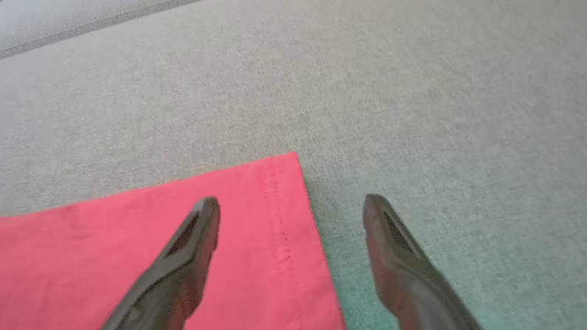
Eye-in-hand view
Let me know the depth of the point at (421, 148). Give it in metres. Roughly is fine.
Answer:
I'd estimate 0.18 metres.
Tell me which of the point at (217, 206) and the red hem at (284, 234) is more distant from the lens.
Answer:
Looks like the red hem at (284, 234).
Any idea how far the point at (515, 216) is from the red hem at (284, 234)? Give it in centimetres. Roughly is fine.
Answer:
About 9 centimetres.
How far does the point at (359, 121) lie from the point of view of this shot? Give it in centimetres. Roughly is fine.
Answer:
About 19 centimetres from the camera.
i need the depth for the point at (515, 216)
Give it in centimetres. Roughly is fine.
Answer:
15 centimetres or so.
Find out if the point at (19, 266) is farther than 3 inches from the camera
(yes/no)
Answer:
Yes.
